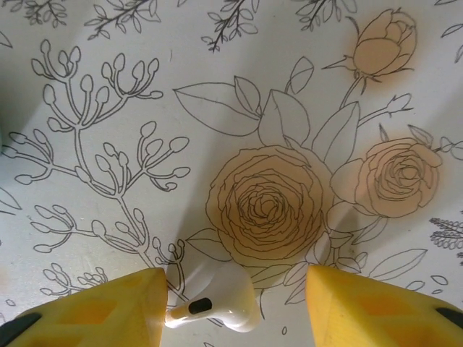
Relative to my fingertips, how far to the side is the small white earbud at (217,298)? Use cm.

Left 0.6cm.

